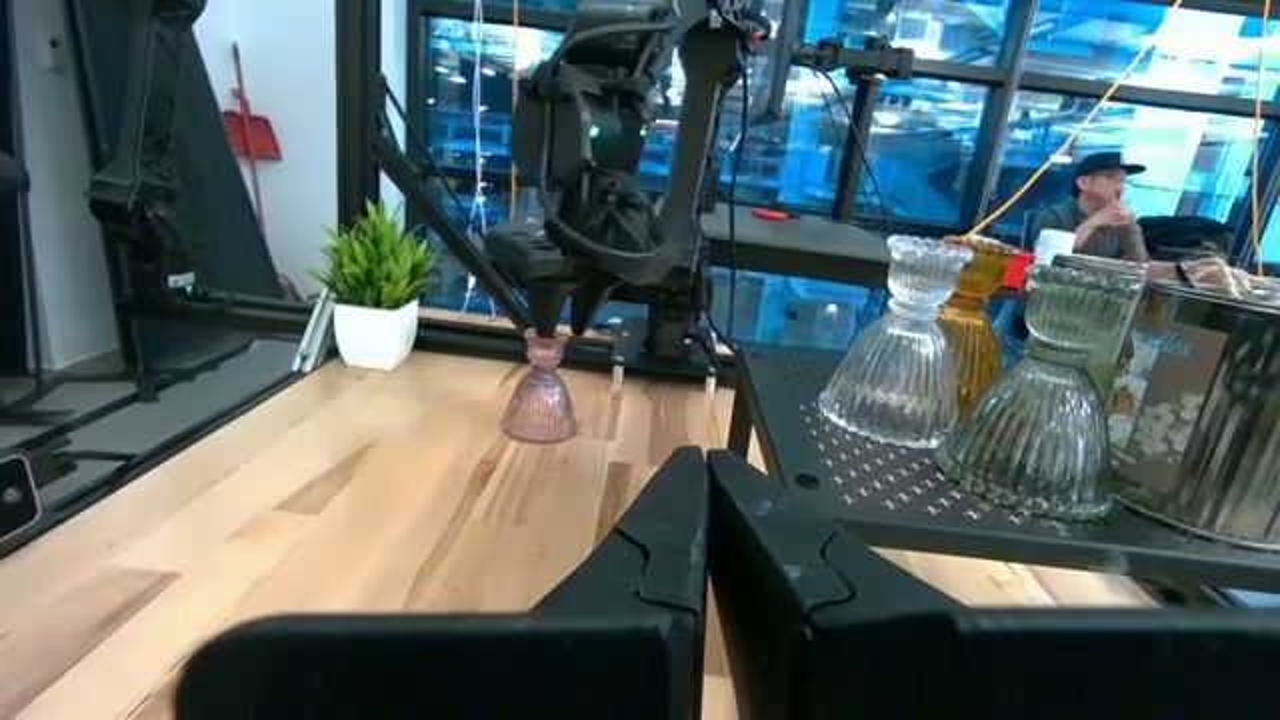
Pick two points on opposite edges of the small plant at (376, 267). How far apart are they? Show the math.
Real span: about 10.3 cm
Edge pixels: (336, 230), (410, 299)
Apparent span = sqrt((410 - 336)^2 + (299 - 230)^2) = 101 px
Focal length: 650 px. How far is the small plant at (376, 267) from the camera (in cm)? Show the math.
Distance from the camera = focal length * real span / apparent span = 650 * 10.3 / 101 = 66.3 cm
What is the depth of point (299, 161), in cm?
273.0
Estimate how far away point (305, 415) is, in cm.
55.9
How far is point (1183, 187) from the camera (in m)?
2.810
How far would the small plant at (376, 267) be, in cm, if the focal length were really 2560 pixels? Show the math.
Distance from the camera = focal length * real span / apparent span = 2560 * 10.3 / 101 = 261.1 cm
